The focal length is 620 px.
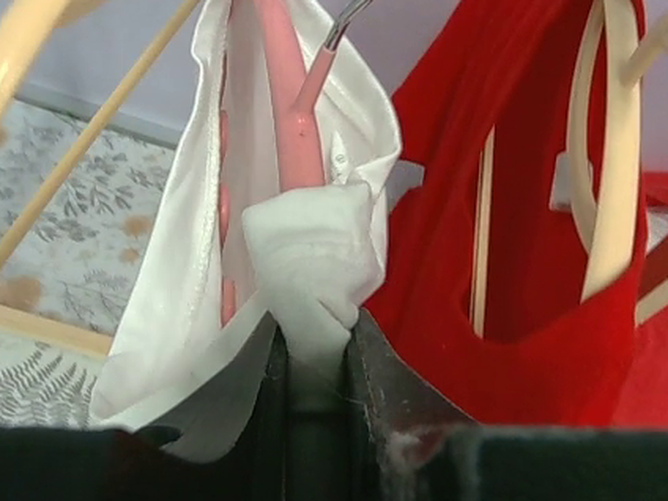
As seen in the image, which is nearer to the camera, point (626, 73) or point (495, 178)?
point (626, 73)

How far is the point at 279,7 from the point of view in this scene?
158mm

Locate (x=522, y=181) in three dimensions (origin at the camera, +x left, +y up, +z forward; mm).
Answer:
(-87, 32, 287)

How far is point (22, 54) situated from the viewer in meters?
0.152

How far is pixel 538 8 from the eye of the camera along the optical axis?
277 mm

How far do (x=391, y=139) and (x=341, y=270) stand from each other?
0.055m

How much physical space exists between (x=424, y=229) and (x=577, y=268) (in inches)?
8.32

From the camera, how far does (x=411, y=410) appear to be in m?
0.085

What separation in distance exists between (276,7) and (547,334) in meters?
0.140

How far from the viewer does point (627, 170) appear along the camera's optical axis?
0.200m

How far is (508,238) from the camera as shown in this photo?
0.292 m

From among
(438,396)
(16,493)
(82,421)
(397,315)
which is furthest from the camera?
(82,421)

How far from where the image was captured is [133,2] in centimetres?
61.9

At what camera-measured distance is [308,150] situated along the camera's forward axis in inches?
5.63

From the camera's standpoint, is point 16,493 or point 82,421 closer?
point 16,493

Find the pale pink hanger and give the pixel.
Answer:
[274,71]

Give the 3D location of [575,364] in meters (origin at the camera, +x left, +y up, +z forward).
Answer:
(-0.076, -0.036, 0.196)

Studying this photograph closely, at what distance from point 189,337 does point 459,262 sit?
179 mm
